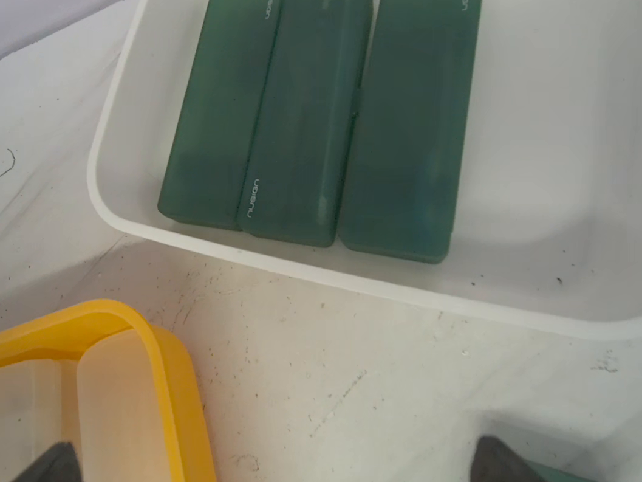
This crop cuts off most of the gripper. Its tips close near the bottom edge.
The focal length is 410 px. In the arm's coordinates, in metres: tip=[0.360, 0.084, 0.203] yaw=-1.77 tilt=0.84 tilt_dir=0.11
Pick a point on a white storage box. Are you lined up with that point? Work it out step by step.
White storage box: at (599, 180)
Where the gripper would land if lowered straight down: (365, 409)
Gap right in the picture: about 0.152 m
Gap up in the picture: about 0.127 m
Picture right, in the arm's axes = (cos(yaw), sin(yaw)) = (cos(-1.77), sin(-1.77)) = (-0.198, -0.980)
Picture up, in the arm's axes = (-sin(yaw), cos(yaw)) = (0.980, -0.198)
Move = gap right * picture right + gap up * picture up = 0.152 * (-0.198, -0.980) + 0.127 * (0.980, -0.198) = (0.094, -0.174) m
Target = tip + move = (0.360, 0.084) + (0.094, -0.174) = (0.454, -0.090) m
Distance to move = sqrt(0.094^2 + (-0.174)^2) = 0.198 m
Lined up (within 0.02 m)? 0.198 >= 0.02, so no
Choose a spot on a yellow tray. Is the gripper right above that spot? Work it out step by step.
Yellow tray: at (60, 335)
Where the gripper would land if lowered straight down: (365, 409)
Gap right in the picture: about -0.194 m
Gap up in the picture: about 0.041 m
Picture right, in the arm's axes = (cos(yaw), sin(yaw)) = (cos(-1.77), sin(-1.77)) = (-0.198, -0.980)
Picture up, in the arm's axes = (-sin(yaw), cos(yaw)) = (0.980, -0.198)
Move = gap right * picture right + gap up * picture up = -0.194 * (-0.198, -0.980) + 0.041 * (0.980, -0.198) = (0.079, 0.182) m
Target = tip + move = (0.360, 0.084) + (0.079, 0.182) = (0.439, 0.266) m
Distance to move = sqrt(0.079^2 + 0.182^2) = 0.198 m
Lined up (within 0.02 m)? 0.198 >= 0.02, so no
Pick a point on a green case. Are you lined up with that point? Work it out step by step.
Green case: at (238, 31)
Where the gripper would land if lowered straight down: (365, 409)
Gap right in the picture: about -0.080 m
Gap up in the picture: about 0.268 m
Picture right, in the arm's axes = (cos(yaw), sin(yaw)) = (cos(-1.77), sin(-1.77)) = (-0.198, -0.980)
Picture up, in the arm's axes = (-sin(yaw), cos(yaw)) = (0.980, -0.198)
Move = gap right * picture right + gap up * picture up = -0.080 * (-0.198, -0.980) + 0.268 * (0.980, -0.198) = (0.278, 0.025) m
Target = tip + move = (0.360, 0.084) + (0.278, 0.025) = (0.638, 0.109) m
Distance to move = sqrt(0.278^2 + 0.025^2) = 0.279 m
Lined up (within 0.02 m)? 0.279 >= 0.02, so no
